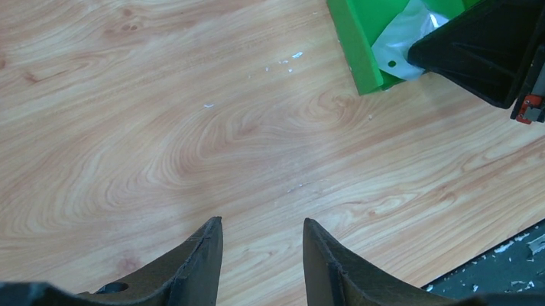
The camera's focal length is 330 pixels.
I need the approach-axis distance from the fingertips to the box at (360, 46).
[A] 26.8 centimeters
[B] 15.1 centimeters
[B] 15.1 centimeters
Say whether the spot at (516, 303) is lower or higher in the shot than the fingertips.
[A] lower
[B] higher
[A] lower
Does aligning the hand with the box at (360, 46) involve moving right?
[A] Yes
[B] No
[A] Yes
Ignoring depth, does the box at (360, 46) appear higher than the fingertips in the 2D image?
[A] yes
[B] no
[A] yes
